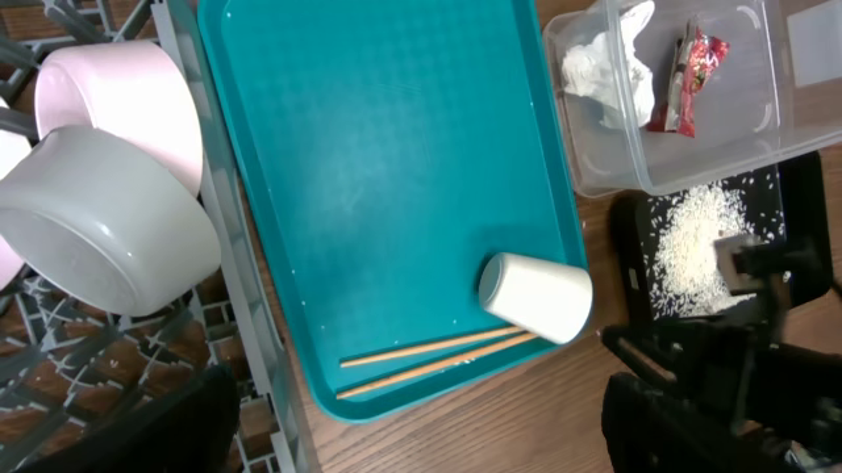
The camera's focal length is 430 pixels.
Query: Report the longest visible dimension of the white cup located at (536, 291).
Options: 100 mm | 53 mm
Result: 100 mm
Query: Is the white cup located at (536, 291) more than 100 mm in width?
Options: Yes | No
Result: No
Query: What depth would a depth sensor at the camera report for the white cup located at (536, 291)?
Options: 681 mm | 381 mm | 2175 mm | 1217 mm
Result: 381 mm
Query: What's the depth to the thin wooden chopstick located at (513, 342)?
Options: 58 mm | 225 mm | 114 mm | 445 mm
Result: 445 mm
